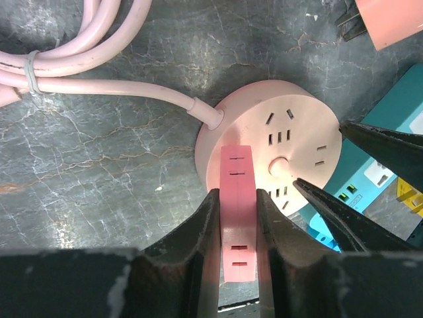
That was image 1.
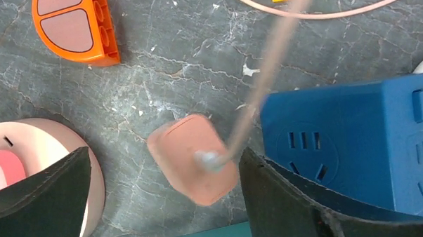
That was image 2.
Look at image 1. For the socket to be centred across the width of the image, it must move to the left.
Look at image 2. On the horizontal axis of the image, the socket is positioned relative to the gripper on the left.
